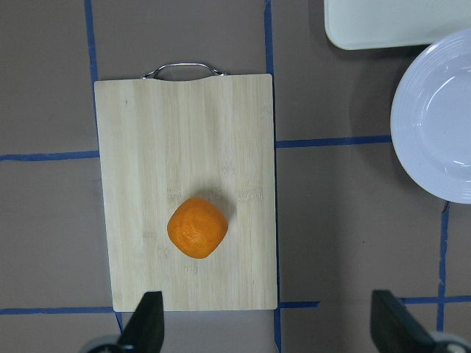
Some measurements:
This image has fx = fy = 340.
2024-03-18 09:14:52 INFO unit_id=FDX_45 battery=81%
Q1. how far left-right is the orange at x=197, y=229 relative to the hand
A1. 6.1 cm to the left

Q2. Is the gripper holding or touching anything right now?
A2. No, the gripper isn't holding or touching anything.

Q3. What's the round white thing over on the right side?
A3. A white plate

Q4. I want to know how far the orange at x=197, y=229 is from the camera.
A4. 41.6 cm

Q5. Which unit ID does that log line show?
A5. FDX_45

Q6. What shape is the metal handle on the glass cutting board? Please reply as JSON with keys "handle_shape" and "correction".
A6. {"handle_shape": "curved", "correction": "The board looks like pale wood, not glass."}

